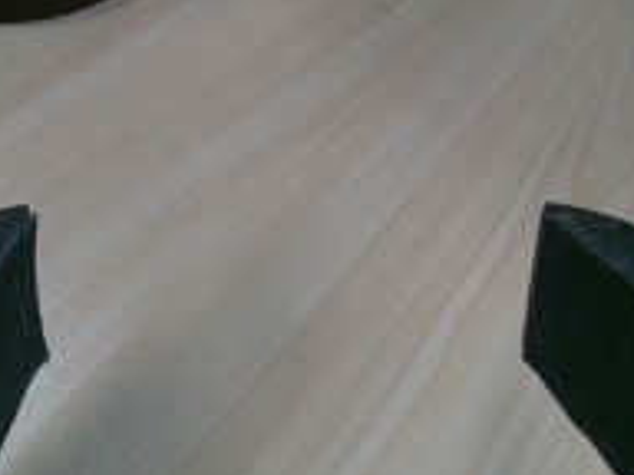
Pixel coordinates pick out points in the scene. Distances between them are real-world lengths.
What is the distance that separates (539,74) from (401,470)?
0.14m

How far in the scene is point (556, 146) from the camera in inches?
8.46

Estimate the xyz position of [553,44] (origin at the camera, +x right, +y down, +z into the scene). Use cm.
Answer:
(7.6, -6.3, 24.3)

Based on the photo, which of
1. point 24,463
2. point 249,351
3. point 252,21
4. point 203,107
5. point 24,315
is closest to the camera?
point 24,315

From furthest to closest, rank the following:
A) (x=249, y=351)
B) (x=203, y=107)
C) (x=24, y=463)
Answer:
(x=203, y=107) → (x=249, y=351) → (x=24, y=463)

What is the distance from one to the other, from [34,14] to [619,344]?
15.0 cm

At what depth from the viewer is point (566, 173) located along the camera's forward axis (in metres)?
0.21

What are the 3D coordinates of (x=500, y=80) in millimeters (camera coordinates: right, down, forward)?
(54, -47, 223)

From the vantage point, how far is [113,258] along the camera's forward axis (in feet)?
0.48

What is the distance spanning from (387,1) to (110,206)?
12.0 cm

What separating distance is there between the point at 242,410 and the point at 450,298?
5.8cm

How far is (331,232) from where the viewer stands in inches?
6.71

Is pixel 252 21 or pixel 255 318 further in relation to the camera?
pixel 252 21

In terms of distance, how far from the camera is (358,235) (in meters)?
0.17

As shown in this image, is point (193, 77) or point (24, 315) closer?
point (24, 315)

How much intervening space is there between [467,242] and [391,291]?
2.8 cm

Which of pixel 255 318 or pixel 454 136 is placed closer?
pixel 255 318

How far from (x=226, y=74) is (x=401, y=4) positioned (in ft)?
0.23

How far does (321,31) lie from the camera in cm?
20.8

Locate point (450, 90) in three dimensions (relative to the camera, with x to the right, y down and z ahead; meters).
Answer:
(0.038, -0.043, 0.212)

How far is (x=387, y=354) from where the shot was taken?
0.518 feet

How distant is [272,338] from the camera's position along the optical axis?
150 mm

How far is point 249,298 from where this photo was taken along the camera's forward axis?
0.502 ft
